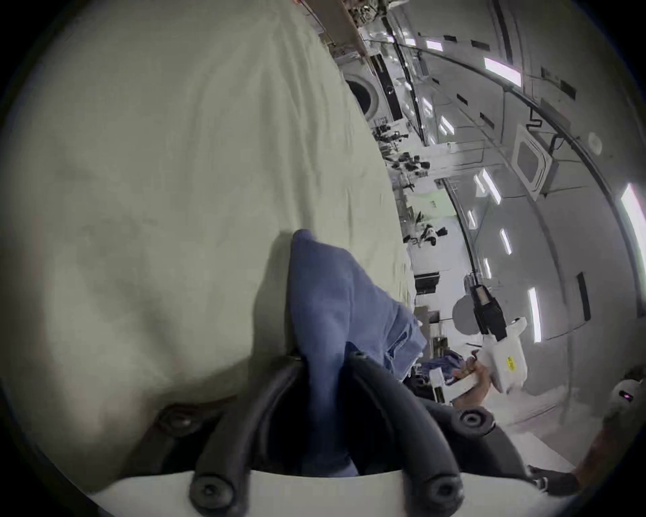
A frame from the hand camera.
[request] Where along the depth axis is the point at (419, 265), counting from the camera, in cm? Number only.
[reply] 484.9
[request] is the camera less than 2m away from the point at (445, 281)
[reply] no
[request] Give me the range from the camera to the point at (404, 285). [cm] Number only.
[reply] 67.4
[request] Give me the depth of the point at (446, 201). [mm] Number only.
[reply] 4729
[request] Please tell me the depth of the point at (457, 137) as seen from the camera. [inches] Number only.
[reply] 204.5
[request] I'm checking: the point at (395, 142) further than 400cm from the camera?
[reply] yes
